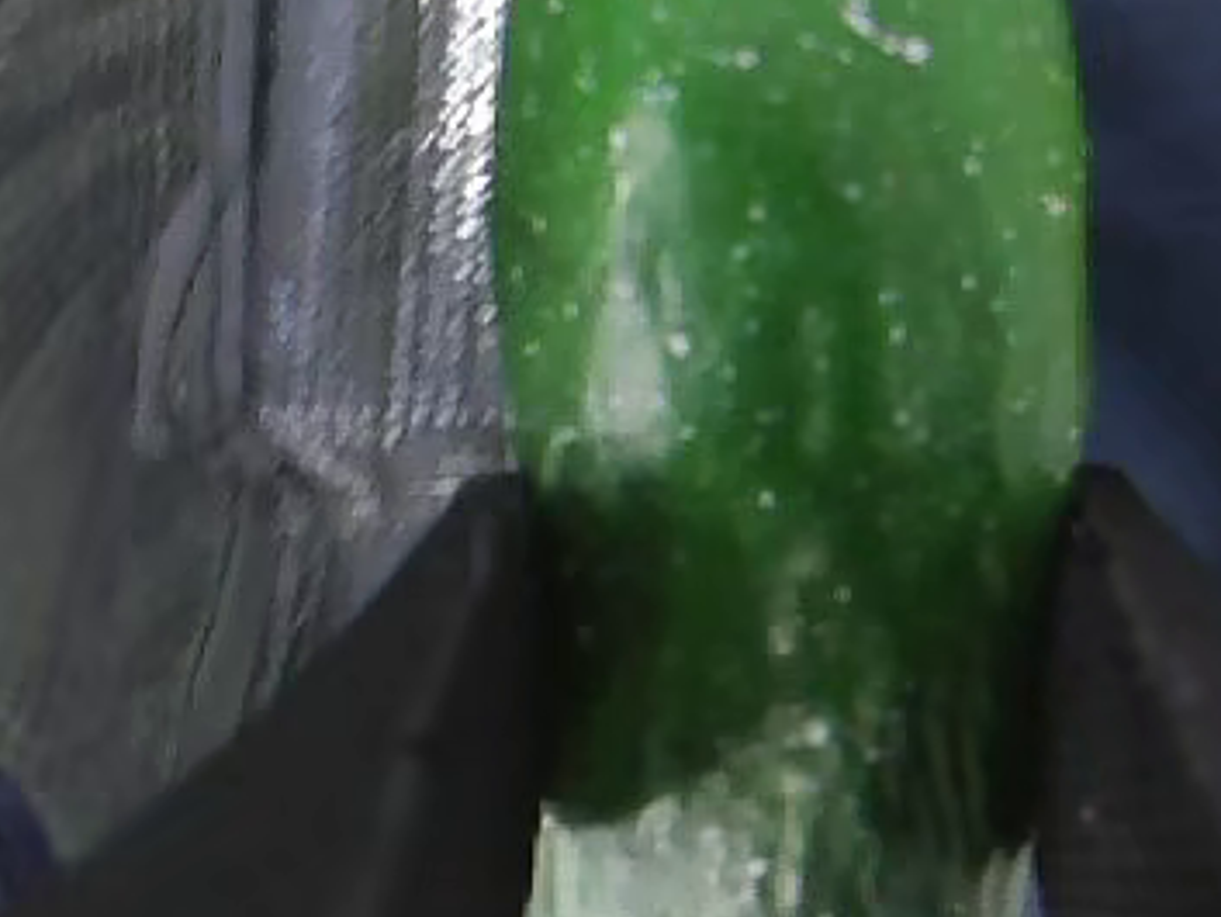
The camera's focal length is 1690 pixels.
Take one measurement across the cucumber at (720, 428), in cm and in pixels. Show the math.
Physical span: about 3.8 cm
Edge pixels: (509, 428), (1083, 430)
Span in the image = sqrt((1083 - 509)^2 + (430 - 428)^2) = 574 px
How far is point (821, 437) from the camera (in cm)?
10.2
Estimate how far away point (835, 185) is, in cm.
10.0
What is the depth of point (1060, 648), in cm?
10.5
